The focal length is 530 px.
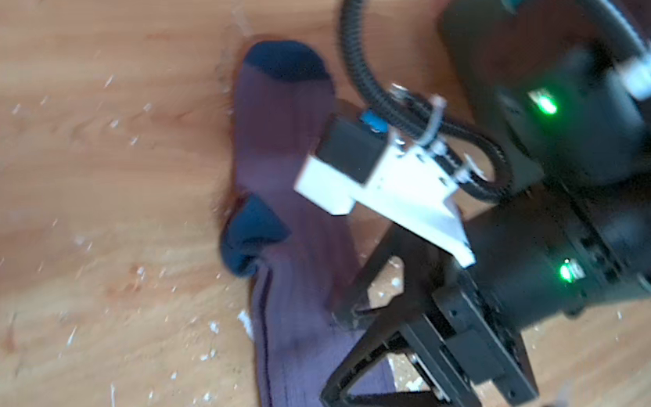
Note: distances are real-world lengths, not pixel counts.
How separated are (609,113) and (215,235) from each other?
24.1cm

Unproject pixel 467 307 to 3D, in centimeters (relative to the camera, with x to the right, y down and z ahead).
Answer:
(6.0, 4.1, 24.8)

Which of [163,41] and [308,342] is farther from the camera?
[163,41]

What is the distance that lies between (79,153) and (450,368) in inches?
9.90

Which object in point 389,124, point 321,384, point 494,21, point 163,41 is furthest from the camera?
point 494,21

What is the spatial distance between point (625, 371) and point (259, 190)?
34.1 centimetres

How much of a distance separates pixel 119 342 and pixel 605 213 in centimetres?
26.1

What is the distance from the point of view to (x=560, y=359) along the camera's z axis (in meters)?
0.463

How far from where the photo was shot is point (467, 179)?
0.897 ft

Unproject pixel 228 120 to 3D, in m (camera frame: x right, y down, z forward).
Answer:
(-0.076, -0.061, 0.394)

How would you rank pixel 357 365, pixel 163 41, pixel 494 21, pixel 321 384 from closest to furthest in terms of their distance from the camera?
pixel 357 365 < pixel 321 384 < pixel 163 41 < pixel 494 21

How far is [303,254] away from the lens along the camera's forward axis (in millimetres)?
377

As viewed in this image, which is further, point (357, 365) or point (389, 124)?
point (357, 365)

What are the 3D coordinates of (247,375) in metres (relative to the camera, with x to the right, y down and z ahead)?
(-0.051, 0.099, 0.341)

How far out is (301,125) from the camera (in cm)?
41.1

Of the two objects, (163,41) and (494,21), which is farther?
(494,21)

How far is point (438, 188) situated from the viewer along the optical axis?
0.887ft

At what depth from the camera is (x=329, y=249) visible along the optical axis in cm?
39.1

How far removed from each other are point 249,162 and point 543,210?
0.198 m

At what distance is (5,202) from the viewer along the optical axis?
302 mm

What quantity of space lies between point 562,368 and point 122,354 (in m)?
0.339

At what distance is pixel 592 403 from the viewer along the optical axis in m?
0.463

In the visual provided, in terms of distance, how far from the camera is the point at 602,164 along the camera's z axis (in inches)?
8.88
